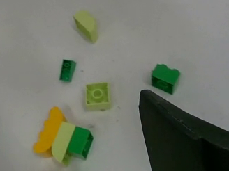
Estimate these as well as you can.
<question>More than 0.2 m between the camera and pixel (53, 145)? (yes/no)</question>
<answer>yes</answer>
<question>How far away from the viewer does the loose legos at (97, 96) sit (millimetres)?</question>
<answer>377 mm</answer>
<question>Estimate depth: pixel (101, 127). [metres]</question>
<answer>0.372 m</answer>
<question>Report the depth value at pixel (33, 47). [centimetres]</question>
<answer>44.3 cm</answer>
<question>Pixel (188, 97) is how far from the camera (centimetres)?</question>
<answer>37.9 cm</answer>
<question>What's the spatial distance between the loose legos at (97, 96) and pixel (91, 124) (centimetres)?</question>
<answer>3.9 cm</answer>
